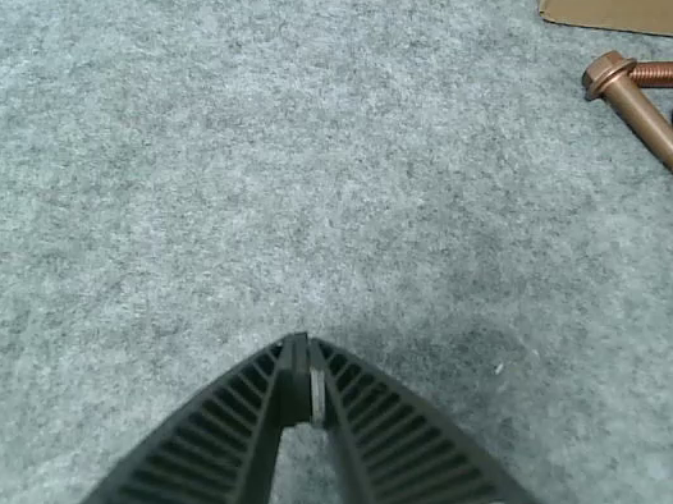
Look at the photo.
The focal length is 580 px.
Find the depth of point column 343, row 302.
Around 18.2cm.
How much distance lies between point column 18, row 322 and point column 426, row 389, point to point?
Around 12.2cm.
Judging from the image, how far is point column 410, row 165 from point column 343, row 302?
Around 5.8cm.
